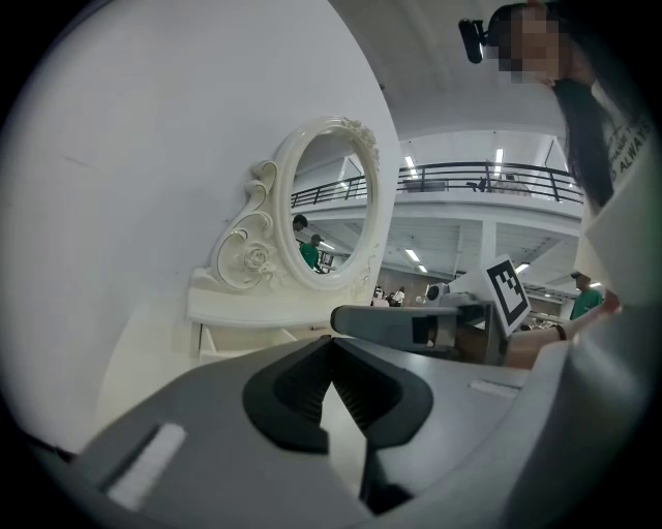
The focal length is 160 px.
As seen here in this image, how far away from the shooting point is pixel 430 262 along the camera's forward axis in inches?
203.68

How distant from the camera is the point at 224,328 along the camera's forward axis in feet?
0.71

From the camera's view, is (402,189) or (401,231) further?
(401,231)

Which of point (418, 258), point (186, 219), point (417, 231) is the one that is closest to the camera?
point (186, 219)

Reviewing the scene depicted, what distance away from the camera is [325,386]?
3.64 inches

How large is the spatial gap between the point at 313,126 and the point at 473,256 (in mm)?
4995

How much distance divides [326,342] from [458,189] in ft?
12.46

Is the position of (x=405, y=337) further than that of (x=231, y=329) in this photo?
No

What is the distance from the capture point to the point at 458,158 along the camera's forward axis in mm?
2997

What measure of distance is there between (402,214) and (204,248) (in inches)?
127.84

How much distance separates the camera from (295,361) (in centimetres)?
7.1

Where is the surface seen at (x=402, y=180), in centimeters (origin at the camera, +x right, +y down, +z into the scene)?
(165.2, -190.1, 310.5)

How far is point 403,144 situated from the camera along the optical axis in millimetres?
3605

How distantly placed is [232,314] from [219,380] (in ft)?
0.70

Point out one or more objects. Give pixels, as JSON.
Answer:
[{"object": "mirror", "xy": [325, 212]}]

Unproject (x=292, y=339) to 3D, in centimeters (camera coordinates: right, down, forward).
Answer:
(-6.8, 13.6, 26.1)

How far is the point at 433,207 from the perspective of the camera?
246.6cm

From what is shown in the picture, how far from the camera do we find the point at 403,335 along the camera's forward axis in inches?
4.23
